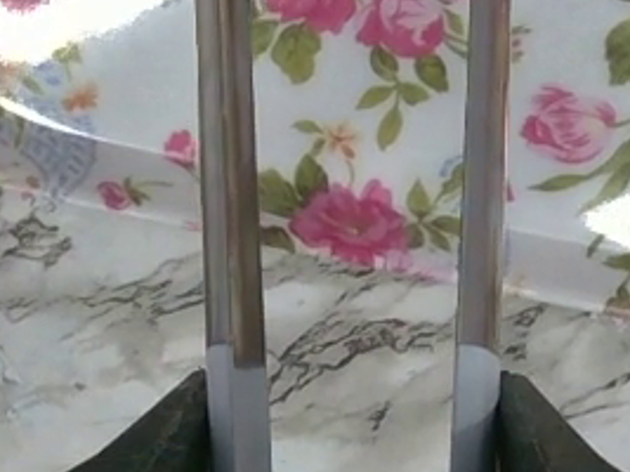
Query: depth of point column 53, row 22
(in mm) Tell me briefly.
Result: Estimated at 211 millimeters.
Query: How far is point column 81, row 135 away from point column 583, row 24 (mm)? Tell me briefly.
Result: ~106 millimeters
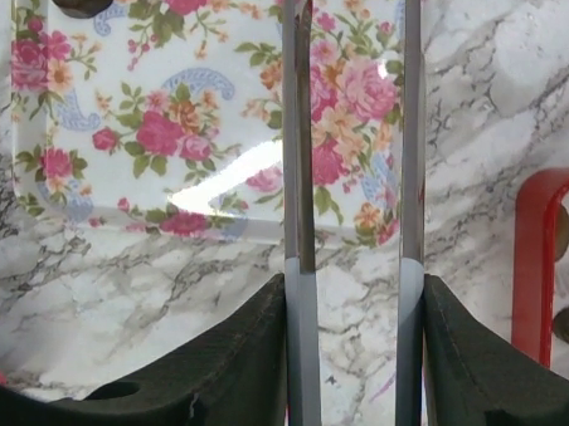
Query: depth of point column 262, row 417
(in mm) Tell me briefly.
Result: Estimated at 101 millimeters.
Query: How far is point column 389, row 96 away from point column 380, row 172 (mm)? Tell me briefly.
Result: ~43 millimeters
